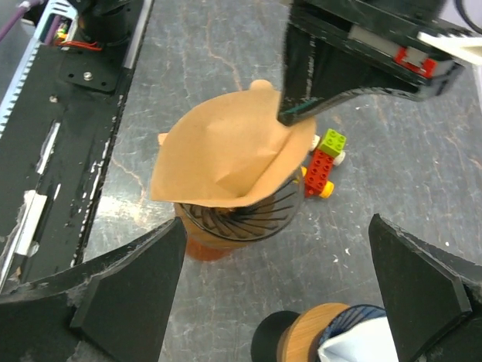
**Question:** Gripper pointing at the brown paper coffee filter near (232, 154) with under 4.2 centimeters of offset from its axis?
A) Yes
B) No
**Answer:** B

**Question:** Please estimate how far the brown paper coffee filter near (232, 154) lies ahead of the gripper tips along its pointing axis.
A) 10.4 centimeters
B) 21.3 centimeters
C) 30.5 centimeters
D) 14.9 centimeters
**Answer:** A

